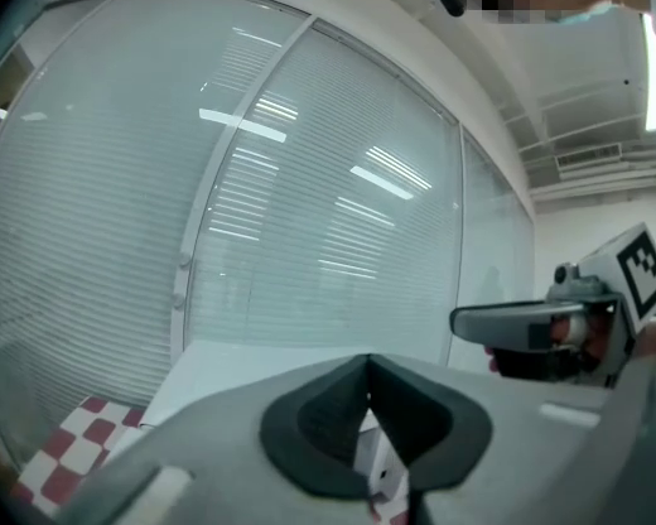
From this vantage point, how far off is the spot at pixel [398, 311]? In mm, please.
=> Estimated at 789 millimeters.
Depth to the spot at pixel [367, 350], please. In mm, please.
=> Roughly 712 millimeters.
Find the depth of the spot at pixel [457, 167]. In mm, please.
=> The depth is 1032 millimeters.
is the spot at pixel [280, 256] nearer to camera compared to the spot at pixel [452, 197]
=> Yes
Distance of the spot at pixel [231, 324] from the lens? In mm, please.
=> Around 535 millimeters.
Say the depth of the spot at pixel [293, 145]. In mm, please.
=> I'd say 624 millimeters.
